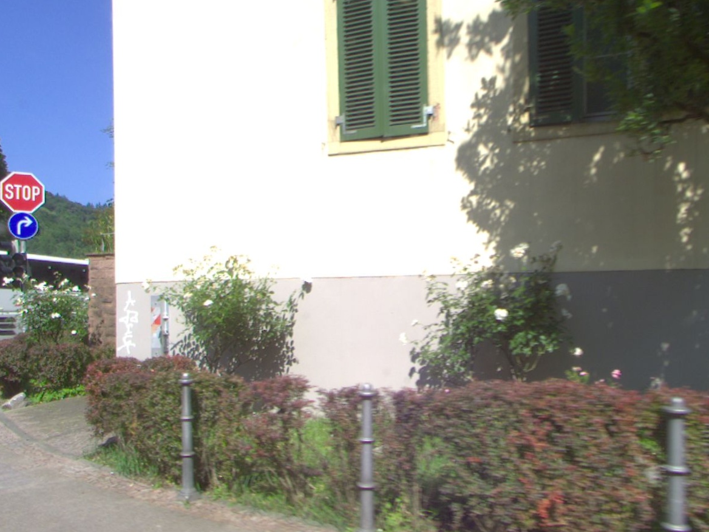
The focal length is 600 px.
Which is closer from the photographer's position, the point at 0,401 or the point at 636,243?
the point at 636,243

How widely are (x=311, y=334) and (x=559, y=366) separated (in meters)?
2.75

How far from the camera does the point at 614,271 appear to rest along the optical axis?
5833 mm

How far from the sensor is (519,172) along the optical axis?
20.2 ft

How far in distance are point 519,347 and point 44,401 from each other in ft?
25.8

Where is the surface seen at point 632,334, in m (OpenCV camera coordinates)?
(2.72, 0.65, 5.72)

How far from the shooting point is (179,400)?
4.59 metres

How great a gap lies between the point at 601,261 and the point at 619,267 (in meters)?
0.18

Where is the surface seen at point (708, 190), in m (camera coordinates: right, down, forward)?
(3.31, -0.67, 5.58)

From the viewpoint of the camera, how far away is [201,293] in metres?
6.74

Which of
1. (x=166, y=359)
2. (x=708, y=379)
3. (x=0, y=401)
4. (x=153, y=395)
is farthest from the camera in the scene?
(x=0, y=401)

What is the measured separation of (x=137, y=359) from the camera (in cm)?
651

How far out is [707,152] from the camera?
560 centimetres

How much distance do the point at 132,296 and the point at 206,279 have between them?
4.54 ft

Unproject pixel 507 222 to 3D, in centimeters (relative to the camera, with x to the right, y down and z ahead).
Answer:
(159, -42, 619)

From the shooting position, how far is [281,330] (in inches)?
270

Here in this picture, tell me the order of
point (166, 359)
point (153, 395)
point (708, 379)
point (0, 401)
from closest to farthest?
point (153, 395), point (708, 379), point (166, 359), point (0, 401)

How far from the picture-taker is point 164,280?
301 inches

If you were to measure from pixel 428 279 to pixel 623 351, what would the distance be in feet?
6.81

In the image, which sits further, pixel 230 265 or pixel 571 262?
pixel 230 265

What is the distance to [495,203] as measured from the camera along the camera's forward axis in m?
6.26

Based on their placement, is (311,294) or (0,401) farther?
(0,401)

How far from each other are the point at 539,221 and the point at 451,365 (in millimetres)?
1706
